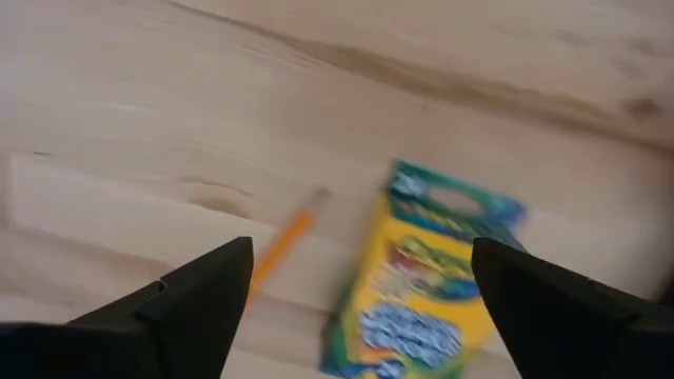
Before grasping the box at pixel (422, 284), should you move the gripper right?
Yes.
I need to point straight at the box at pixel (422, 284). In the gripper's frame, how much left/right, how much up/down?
0.030 meters right, 0.037 meters down.
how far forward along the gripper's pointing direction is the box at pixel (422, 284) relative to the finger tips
0.034 meters.
